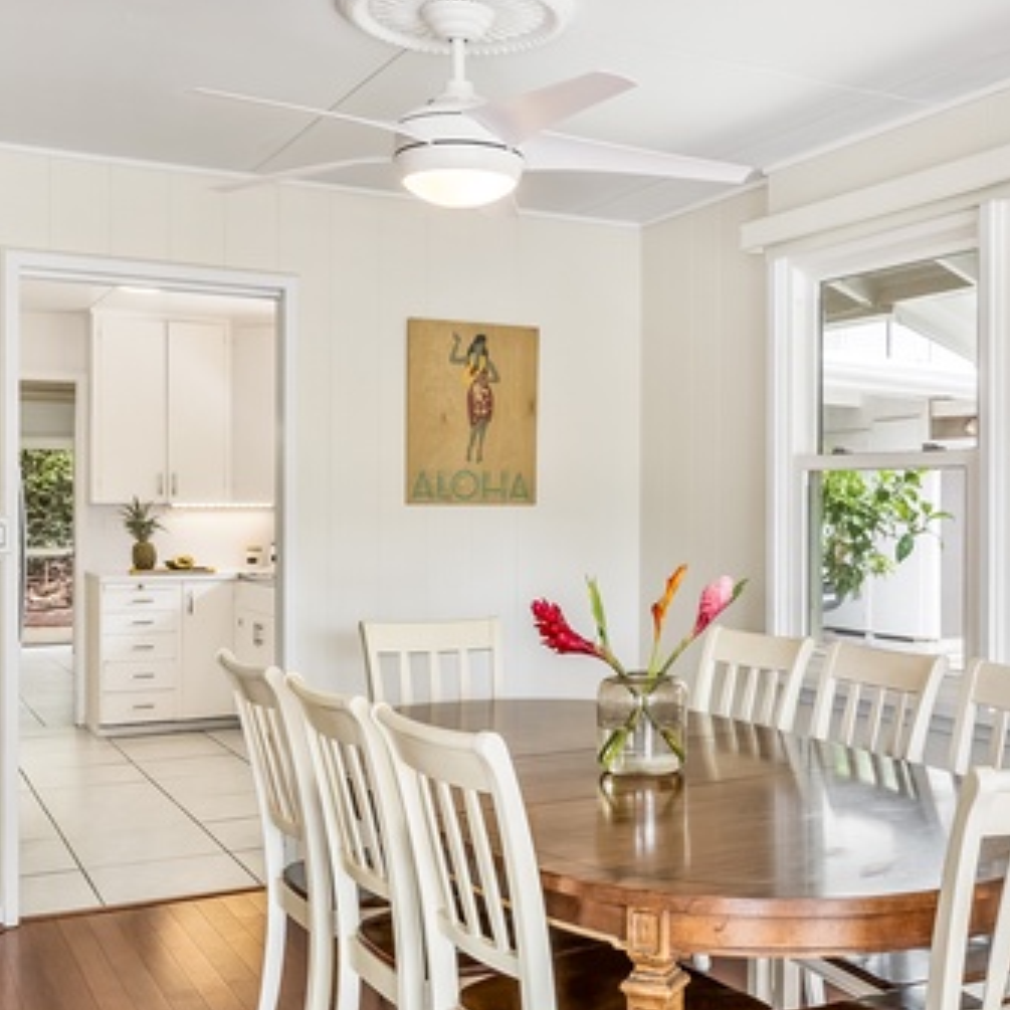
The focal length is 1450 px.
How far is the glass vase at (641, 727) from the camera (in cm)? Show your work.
Opposite edges: (641, 675), (641, 778)
Real size ≈ 20.4 cm
Size in pixels = 778 − 675 = 103 px
Depth = focal length × real size / size in pixels = 1450 × 20.4 / 103 = 287.2 cm
